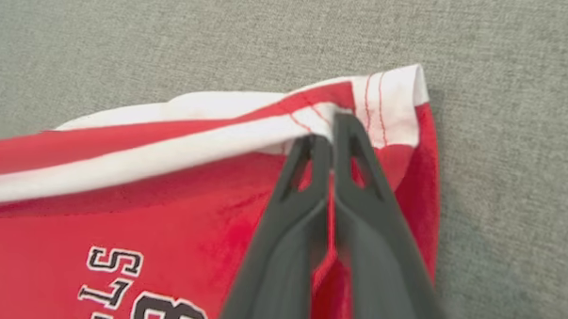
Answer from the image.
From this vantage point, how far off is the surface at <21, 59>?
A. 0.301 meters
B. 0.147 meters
A. 0.301 meters
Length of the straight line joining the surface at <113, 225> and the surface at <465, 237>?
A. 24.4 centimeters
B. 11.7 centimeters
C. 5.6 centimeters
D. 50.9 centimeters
B. 11.7 centimeters
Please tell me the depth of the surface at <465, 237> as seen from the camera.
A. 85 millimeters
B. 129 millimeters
B. 129 millimeters
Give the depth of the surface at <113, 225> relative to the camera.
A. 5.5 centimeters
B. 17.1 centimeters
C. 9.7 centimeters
B. 17.1 centimeters
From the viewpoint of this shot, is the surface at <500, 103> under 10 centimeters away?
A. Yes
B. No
B. No
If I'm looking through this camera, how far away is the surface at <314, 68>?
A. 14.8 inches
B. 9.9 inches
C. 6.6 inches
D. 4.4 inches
C. 6.6 inches
